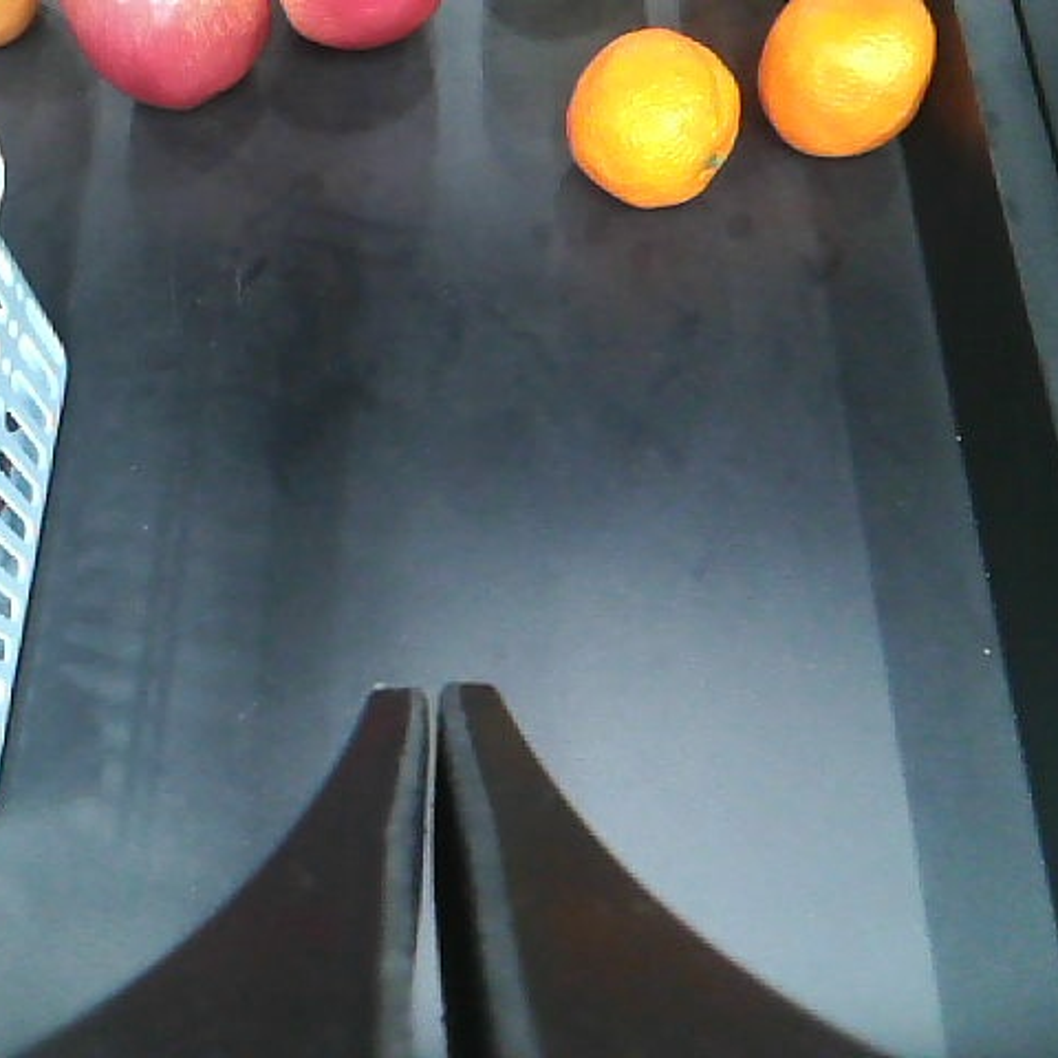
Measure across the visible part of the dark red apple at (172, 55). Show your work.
Real span: about 7.7 cm
Edges: (87, 55), (258, 55)
Span in the image = 258 - 87 = 171 px
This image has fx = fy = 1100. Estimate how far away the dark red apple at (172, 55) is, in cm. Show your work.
Distance = focal length * real span / span in the image = 1100 * 7.7 / 171 = 49.5 cm
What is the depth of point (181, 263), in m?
0.512
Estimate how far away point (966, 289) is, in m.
0.456
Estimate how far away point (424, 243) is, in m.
0.509
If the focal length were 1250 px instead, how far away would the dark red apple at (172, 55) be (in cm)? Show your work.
Distance = focal length * real span / span in the image = 1250 * 7.7 / 171 = 56.3 cm
